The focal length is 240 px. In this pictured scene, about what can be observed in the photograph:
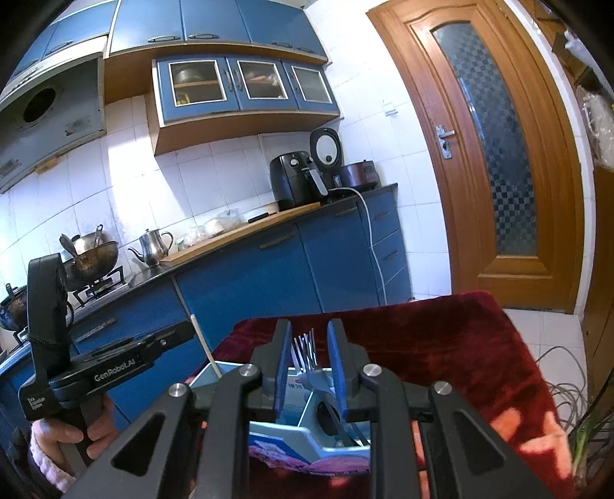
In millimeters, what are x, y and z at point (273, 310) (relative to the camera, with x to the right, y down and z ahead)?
(-117, 151, 798)

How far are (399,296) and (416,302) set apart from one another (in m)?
1.031

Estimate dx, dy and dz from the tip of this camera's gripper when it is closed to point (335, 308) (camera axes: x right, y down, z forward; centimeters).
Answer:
(11.7, 14.2, 86.8)

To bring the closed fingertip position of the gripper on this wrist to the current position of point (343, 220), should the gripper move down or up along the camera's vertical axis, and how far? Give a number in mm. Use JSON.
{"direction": "up", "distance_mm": 240}

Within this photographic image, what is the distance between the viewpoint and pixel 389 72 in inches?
36.88

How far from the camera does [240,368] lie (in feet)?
0.259

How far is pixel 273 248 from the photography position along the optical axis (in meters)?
0.789

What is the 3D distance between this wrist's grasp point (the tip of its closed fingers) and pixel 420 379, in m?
0.218

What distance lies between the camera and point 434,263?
1.293 metres

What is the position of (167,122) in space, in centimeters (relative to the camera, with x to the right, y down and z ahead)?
(-55.4, -56.8, 67.9)

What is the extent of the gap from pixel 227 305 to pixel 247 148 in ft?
3.207

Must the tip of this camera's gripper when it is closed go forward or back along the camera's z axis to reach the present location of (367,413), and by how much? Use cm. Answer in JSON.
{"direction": "back", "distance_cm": 6.3}

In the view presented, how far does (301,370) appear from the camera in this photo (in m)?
0.199

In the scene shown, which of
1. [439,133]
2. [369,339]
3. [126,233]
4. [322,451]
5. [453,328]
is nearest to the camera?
[322,451]

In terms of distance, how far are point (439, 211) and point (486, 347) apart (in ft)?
3.643

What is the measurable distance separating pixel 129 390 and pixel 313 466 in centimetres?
64.3

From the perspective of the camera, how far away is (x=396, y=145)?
1.155 meters

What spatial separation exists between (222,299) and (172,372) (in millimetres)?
282

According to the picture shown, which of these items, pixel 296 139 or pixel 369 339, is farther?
pixel 296 139

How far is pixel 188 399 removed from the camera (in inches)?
2.55

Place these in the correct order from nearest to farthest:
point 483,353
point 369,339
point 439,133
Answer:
point 483,353
point 369,339
point 439,133

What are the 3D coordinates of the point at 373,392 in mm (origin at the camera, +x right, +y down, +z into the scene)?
(23, 44, 71)

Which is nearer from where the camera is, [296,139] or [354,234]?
[354,234]

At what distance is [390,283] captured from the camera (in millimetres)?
1285

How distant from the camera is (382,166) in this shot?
128.5cm

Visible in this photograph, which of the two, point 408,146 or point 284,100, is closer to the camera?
point 284,100

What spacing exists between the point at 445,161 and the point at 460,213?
0.286m
